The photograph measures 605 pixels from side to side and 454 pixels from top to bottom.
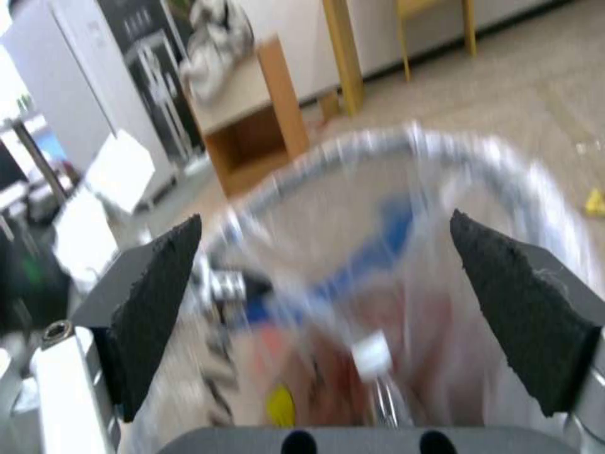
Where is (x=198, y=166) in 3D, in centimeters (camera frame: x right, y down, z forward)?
(-79.4, -34.5, 231.5)

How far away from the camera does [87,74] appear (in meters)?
1.653

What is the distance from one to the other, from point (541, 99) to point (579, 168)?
1.253ft

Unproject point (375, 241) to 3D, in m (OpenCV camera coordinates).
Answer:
(0.060, 0.009, 0.257)

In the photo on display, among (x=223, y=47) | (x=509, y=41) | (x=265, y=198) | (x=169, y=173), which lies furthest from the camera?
(x=169, y=173)

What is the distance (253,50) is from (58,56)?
1.156 meters

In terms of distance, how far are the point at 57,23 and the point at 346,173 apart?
1.989 m

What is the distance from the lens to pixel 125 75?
1897 mm

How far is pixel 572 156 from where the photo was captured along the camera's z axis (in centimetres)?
79.2

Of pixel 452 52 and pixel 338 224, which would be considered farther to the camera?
pixel 452 52

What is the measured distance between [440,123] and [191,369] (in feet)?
4.038

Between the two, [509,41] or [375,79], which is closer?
[509,41]

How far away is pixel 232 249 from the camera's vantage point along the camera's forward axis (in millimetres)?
253

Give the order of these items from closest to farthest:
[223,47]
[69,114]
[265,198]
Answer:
[265,198], [223,47], [69,114]

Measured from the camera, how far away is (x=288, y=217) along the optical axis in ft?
0.859

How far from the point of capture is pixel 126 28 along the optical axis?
2.211 metres

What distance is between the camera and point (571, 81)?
1040 mm

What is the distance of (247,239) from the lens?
0.258 metres

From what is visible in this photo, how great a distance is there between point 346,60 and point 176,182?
1363 millimetres

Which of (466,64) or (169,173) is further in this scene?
(169,173)

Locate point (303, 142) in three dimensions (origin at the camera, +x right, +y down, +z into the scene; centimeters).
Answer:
(-0.4, -31.9, 154.2)

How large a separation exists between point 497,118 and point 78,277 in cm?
123.7

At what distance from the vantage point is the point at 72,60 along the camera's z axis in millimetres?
1622
